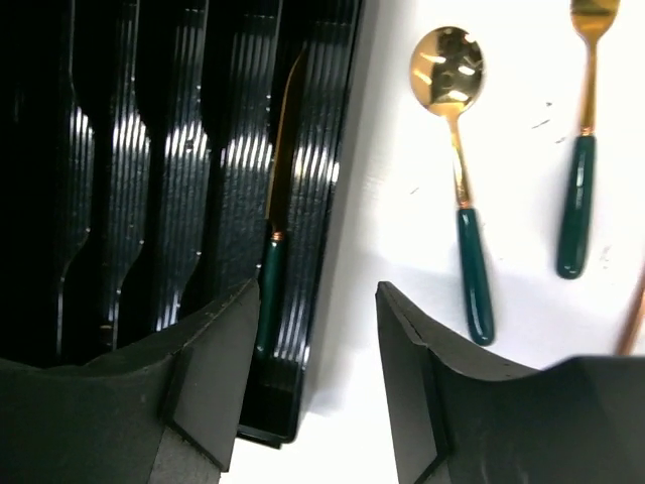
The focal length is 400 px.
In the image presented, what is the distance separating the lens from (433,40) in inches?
9.01

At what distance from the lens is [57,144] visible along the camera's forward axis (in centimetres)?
27.5

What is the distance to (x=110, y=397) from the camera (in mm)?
53

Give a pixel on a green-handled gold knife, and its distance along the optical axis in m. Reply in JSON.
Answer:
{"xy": [273, 264], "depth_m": 0.251}

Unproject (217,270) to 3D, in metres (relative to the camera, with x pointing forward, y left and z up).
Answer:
(0.266, 0.077, -0.021)

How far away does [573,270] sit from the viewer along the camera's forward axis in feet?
0.740

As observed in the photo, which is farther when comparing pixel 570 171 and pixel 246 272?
pixel 246 272

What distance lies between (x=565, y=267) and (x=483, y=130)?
93 millimetres

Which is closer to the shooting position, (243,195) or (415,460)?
(415,460)

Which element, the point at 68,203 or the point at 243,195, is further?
the point at 68,203

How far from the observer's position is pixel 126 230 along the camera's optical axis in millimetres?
276

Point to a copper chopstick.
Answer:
(635, 316)

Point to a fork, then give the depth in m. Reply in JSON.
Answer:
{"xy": [579, 171], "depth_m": 0.219}

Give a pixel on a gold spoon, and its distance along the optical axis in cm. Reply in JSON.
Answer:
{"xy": [462, 161], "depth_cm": 23.6}

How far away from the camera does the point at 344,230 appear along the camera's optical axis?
256 millimetres

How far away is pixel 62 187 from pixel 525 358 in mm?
334

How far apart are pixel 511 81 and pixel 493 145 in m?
0.037

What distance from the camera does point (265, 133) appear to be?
24.9cm

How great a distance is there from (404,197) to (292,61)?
106 millimetres

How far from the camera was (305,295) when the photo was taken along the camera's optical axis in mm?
257

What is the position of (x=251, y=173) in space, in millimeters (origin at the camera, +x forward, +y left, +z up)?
(254, 51, 42)
